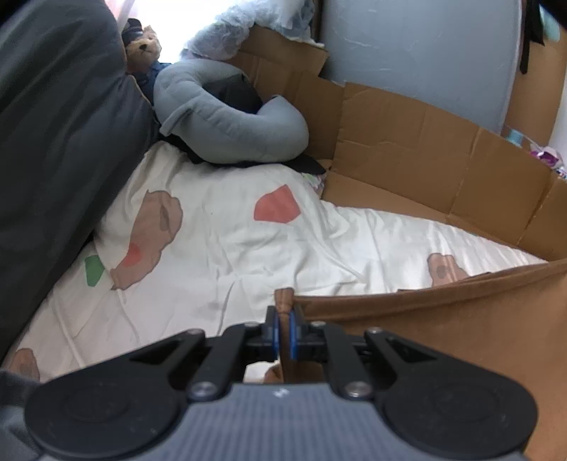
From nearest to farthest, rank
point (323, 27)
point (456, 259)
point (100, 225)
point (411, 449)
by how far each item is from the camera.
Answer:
point (411, 449)
point (100, 225)
point (456, 259)
point (323, 27)

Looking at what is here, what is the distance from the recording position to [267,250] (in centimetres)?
32.0

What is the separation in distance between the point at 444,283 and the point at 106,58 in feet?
1.98

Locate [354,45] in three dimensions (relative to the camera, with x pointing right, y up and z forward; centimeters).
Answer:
(15.5, 42.3, 40.4)

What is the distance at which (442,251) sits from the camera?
0.37 meters

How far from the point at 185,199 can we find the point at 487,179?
577mm

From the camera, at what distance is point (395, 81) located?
1.367ft

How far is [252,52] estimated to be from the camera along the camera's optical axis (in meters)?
0.44

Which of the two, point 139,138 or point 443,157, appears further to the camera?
point 443,157

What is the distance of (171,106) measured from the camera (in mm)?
311

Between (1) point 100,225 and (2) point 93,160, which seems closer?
(2) point 93,160

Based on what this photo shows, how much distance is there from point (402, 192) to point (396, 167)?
0.06 metres

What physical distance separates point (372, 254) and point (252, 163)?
22.3 centimetres

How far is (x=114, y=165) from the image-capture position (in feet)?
0.97

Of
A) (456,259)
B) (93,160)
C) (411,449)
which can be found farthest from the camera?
(456,259)

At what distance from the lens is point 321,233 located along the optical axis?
1.184 feet

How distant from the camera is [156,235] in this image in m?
0.32

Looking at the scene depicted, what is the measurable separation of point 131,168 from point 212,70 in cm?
24.4

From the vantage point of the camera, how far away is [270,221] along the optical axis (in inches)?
13.24

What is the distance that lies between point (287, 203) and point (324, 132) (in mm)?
281

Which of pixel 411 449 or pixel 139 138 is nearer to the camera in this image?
pixel 411 449

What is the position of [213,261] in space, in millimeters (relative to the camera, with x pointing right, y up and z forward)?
(-79, -14, 305)

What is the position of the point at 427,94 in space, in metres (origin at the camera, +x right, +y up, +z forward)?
(0.303, 0.319, 0.404)
